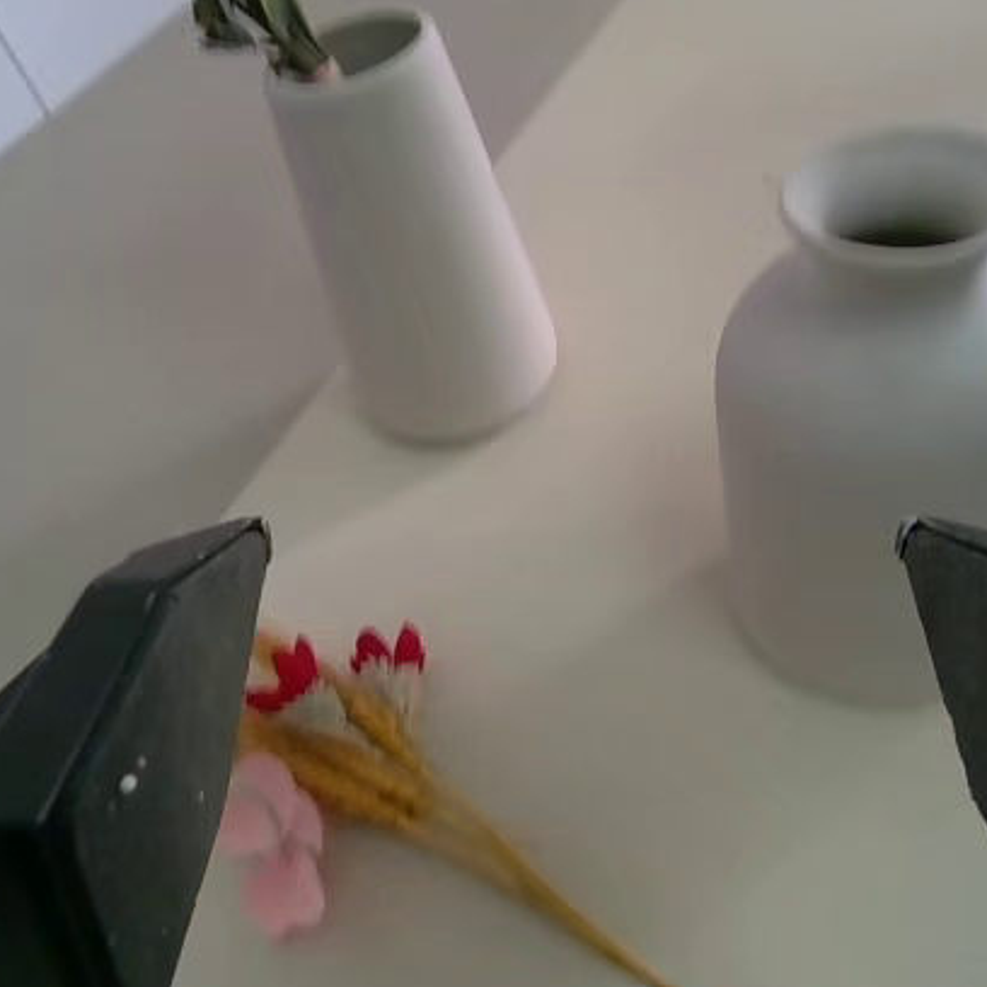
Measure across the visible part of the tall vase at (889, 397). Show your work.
Real span ~ 14.5 cm
Opposite edges: (796, 678), (976, 136)
Apparent span = sqrt((976 - 796)**2 + (678 - 136)**2) = 571 px
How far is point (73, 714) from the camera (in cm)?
6.4
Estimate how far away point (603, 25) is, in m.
0.59
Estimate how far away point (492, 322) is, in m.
0.34
